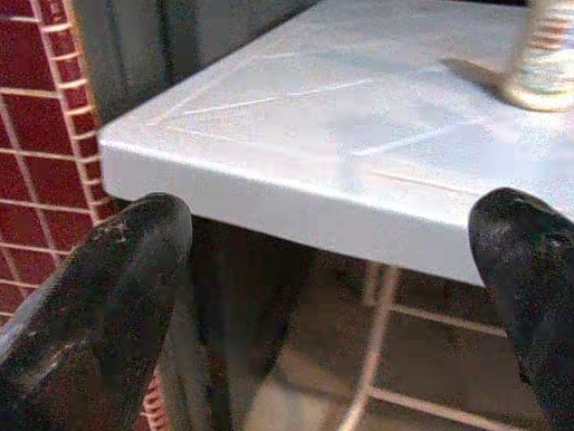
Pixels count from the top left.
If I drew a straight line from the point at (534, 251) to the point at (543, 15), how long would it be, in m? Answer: ~0.349 meters
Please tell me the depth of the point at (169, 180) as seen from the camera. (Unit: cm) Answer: I'd say 29.7 centimeters.
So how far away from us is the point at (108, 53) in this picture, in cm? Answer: It's 31.8 centimeters away.
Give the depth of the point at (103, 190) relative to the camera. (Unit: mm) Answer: The point at (103, 190) sits about 352 millimeters away.
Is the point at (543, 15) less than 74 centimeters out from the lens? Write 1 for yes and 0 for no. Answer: 1
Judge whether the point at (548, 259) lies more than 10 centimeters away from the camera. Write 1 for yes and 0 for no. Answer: 0
